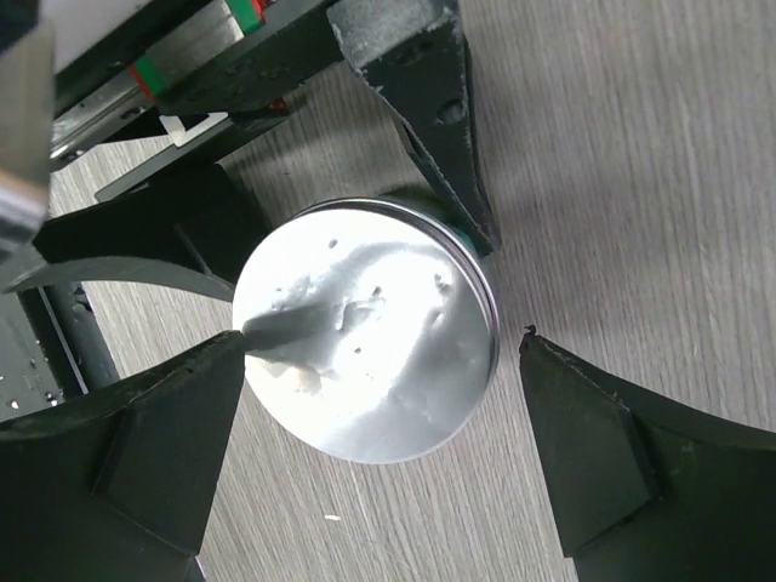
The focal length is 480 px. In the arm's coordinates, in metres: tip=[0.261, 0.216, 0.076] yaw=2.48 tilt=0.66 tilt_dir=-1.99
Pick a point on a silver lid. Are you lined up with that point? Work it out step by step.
Silver lid: at (367, 320)
Spot straight below the gripper: (380, 347)
Gap right in the image: about -0.003 m
Gap up in the image: about 0.012 m
Image right, in the arm's axes = (cos(yaw), sin(yaw)) = (cos(2.48), sin(2.48)) = (-0.789, 0.614)
Image up, in the arm's axes = (-sin(yaw), cos(yaw)) = (-0.614, -0.789)
Move = gap right * image right + gap up * image up = -0.003 * (-0.789, 0.614) + 0.012 * (-0.614, -0.789) = (-0.005, -0.011) m
Target = tip + move = (0.261, 0.216) + (-0.005, -0.011) = (0.256, 0.205) m
Length of the move = sqrt((-0.005)^2 + (-0.011)^2) = 0.012 m
Lined up (within 0.02 m)? 0.012 < 0.02, so yes
